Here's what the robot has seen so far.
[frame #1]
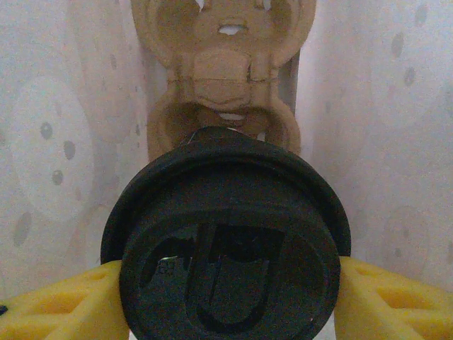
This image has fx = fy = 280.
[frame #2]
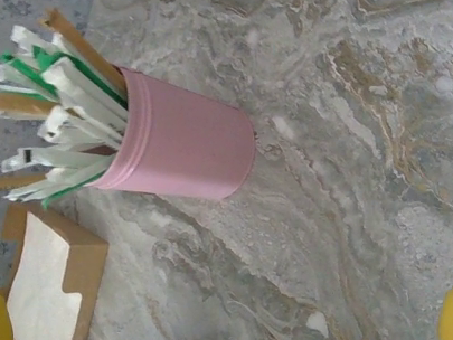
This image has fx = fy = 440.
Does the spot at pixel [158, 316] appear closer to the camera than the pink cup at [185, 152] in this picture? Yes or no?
No.

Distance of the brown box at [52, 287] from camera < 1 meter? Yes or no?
Yes.

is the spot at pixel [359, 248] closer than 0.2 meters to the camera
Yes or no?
No.

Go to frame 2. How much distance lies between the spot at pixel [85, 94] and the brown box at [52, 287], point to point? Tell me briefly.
Approximately 0.432 meters.

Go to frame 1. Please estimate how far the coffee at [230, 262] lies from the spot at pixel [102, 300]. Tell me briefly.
Around 0.035 meters.

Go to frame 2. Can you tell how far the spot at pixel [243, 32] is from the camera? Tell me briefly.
0.476 meters.

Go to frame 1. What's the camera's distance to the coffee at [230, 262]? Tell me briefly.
About 0.077 meters.

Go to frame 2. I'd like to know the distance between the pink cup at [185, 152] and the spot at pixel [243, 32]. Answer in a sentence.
They're about 0.176 meters apart.

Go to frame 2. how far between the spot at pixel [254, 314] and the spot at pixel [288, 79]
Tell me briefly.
Estimated: 0.229 meters.

